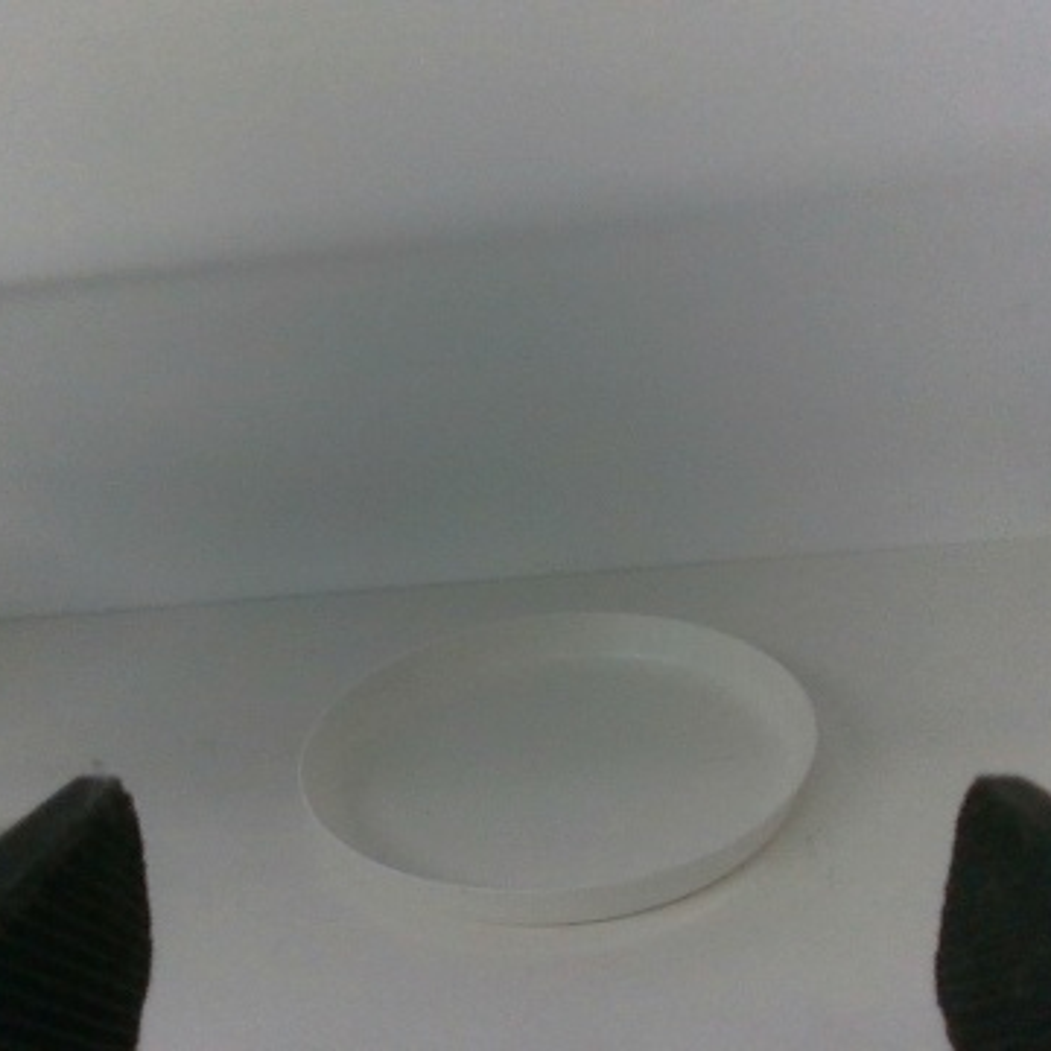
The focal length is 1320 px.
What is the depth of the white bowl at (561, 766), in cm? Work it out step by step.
Real size ≈ 17.7 cm
Edge pixels: (302, 769), (810, 769)
Size in pixels = 810 - 302 = 508 px
Distance from the camera = focal length * real size / size in pixels = 1320 * 17.7 / 508 = 46.0 cm
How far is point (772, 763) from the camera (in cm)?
45.9
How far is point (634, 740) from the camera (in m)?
0.489
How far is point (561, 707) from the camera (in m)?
0.519
